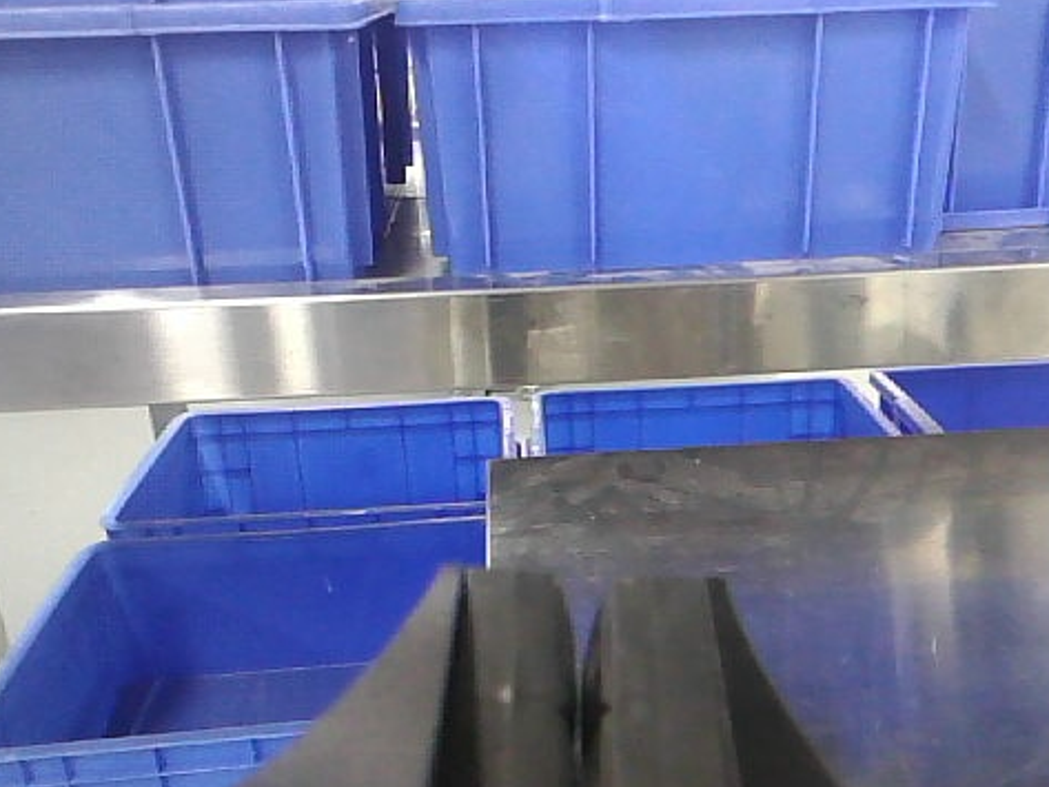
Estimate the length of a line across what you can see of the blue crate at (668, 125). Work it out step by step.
Real size ~ 32.0 cm
Endpoints: (422, 134), (951, 115)
Size in the image = sqrt((951 - 422)**2 + (134 - 115)**2) = 529 px
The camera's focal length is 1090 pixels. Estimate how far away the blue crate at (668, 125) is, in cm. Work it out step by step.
Distance = focal length * real size / size in the image = 1090 * 32.0 / 529 = 65.9 cm
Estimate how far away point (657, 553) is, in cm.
54.0
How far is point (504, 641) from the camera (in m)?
0.105
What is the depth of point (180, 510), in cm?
130.8
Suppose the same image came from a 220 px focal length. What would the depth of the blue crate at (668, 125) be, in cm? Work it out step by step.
Distance = focal length * real size / size in the image = 220 * 32.0 / 529 = 13.3 cm
